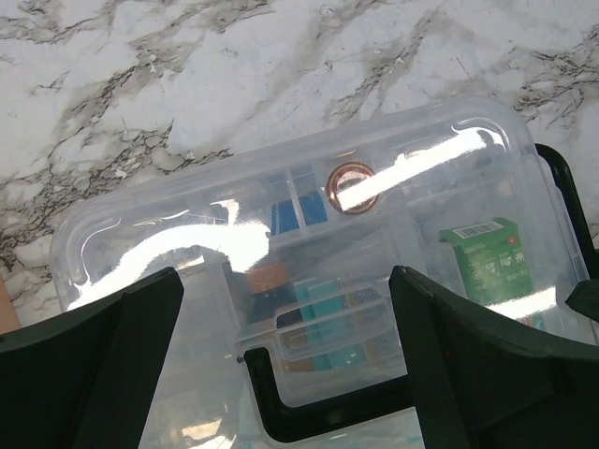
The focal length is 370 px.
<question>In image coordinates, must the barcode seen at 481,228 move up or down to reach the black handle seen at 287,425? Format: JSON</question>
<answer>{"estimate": "down"}</answer>
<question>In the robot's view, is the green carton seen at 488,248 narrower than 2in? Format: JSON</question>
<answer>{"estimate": true}</answer>
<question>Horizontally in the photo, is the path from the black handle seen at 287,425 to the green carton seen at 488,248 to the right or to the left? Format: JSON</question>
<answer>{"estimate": "right"}</answer>
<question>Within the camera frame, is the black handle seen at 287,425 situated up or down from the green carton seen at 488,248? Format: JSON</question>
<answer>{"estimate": "down"}</answer>
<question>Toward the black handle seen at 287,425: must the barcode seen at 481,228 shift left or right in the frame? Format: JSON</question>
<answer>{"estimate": "left"}</answer>
